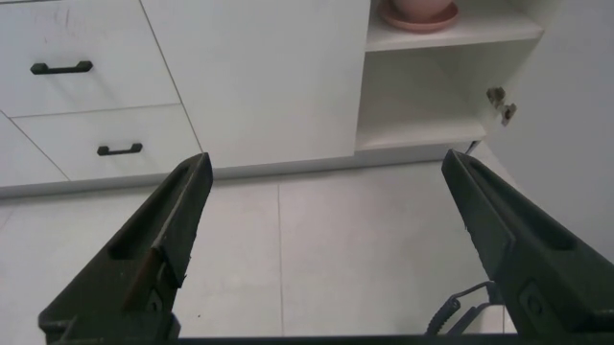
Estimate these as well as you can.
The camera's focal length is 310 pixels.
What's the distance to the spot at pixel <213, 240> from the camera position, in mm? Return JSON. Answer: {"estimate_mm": 824}
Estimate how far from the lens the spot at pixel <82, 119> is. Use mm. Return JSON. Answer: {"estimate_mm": 682}
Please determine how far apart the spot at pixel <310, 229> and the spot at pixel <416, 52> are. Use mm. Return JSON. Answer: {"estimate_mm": 772}
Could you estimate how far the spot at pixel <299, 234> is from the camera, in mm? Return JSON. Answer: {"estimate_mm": 829}
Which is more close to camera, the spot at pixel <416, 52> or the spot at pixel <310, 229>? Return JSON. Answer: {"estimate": "spot at pixel <310, 229>"}
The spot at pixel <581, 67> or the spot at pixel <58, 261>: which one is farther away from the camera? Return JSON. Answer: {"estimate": "spot at pixel <58, 261>"}
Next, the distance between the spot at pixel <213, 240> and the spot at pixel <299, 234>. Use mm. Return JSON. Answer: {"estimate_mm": 228}
